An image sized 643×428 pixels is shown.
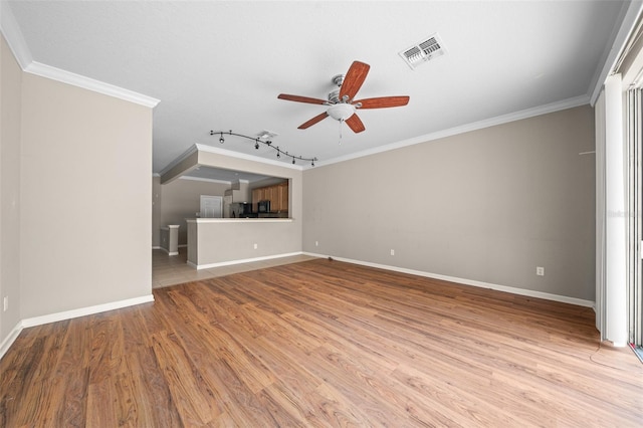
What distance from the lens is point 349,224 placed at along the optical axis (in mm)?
5457

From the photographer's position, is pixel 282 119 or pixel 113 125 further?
pixel 282 119

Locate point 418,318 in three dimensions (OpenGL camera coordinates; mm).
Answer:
(1044, -1130, -2496)

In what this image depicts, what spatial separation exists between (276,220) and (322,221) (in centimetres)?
119

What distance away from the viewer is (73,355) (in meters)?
1.81

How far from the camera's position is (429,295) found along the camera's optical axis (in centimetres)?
320

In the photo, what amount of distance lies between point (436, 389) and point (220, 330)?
186 cm

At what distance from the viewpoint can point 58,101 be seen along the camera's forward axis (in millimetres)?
2395

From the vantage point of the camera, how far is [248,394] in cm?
142

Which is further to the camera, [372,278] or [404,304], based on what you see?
[372,278]

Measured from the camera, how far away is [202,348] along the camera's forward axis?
192 cm

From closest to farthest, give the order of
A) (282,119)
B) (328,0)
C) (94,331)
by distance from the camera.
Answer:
(328,0) < (94,331) < (282,119)

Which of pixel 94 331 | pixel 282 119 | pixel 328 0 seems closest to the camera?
pixel 328 0

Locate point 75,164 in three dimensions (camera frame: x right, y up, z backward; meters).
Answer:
(-2.63, 0.53, -2.48)

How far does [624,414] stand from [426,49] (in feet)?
9.10

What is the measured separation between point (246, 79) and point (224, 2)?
0.90m

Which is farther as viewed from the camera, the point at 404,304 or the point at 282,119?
the point at 282,119

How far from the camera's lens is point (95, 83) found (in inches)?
99.7

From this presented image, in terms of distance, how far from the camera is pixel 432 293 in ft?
10.8

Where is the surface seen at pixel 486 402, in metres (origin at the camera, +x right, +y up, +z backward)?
(0.98, -1.12, -1.37)

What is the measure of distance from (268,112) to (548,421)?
12.4ft

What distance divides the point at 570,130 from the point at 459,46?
7.20ft

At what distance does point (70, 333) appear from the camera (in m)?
2.15
